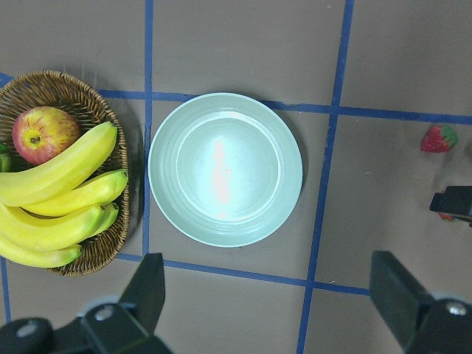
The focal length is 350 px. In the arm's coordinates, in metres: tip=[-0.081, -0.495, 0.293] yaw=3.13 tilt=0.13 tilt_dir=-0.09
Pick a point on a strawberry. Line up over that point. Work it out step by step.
Strawberry: at (439, 139)
Where the gripper would land: (285, 163)
Gap right in the picture ≈ 0.170 m
Gap up in the picture ≈ 0.032 m
Picture right, in the arm's axes = (cos(yaw), sin(yaw)) = (cos(3.13), sin(3.13)) = (-1.000, 0.012)
Picture up, in the arm's axes = (-sin(yaw), cos(yaw)) = (-0.012, -1.000)
Move = gap right × picture right + gap up × picture up = 0.170 × (-1.000, 0.012) + 0.032 × (-0.012, -1.000) = (-0.170, -0.030) m
Goal = tip + move = (-0.081, -0.495) + (-0.170, -0.030) = (-0.251, -0.525) m
Length of the move = √((-0.170)² + (-0.030)²) = 0.173 m
Lined up to begin with (within 0.02 m)? 0.173 ≥ 0.02, so no
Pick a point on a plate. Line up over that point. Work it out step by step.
Plate: at (225, 172)
Where the gripper would land: (285, 163)
Gap right in the picture ≈ -0.078 m
Gap up in the picture ≈ -0.014 m
Picture right, in the arm's axes = (cos(yaw), sin(yaw)) = (cos(3.13), sin(3.13)) = (-1.000, 0.012)
Picture up, in the arm's axes = (-sin(yaw), cos(yaw)) = (-0.012, -1.000)
Move = gap right × picture right + gap up × picture up = -0.078 × (-1.000, 0.012) + (-0.014) × (-0.012, -1.000) = (0.078, 0.013) m
Goal = tip + move = (-0.081, -0.495) + (0.078, 0.013) = (-0.003, -0.482) m
Length of the move = √(0.078² + 0.013²) = 0.079 m
Lined up to begin with (within 0.02 m)? 0.079 ≥ 0.02, so no
